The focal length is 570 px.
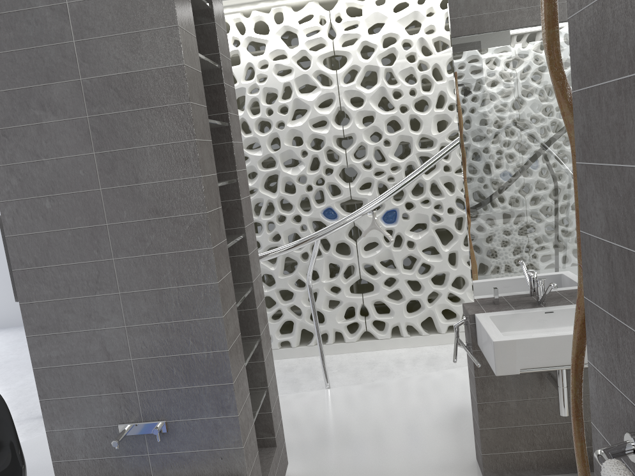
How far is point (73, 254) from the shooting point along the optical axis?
216 cm

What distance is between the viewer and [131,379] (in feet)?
7.27

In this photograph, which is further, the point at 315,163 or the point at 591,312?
the point at 315,163

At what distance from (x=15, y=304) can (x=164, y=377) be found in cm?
674

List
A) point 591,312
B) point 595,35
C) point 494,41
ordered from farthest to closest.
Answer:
point 494,41 > point 591,312 > point 595,35

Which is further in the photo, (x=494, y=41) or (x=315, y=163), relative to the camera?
(x=315, y=163)

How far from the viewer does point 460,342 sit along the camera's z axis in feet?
8.87

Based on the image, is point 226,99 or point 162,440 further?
point 226,99

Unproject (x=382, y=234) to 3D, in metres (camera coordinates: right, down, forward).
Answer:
(0.58, -0.03, 5.03)

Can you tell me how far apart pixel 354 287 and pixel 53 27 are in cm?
381

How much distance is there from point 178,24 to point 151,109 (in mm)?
313

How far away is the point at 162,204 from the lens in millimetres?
2099

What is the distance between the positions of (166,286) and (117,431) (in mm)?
638

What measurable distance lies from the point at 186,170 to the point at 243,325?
38.0 inches

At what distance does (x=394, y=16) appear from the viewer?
476cm

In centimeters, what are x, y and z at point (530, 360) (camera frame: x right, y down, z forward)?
(86, 49, 228)

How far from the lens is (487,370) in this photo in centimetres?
270

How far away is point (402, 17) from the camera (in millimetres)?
4739

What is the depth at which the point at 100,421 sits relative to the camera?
2255mm

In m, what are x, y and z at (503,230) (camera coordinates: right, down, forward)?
(0.89, -0.04, 2.72)

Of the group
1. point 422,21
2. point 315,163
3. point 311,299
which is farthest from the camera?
point 315,163

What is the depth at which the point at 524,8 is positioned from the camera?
2.56 metres

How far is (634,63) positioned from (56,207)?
77.0 inches
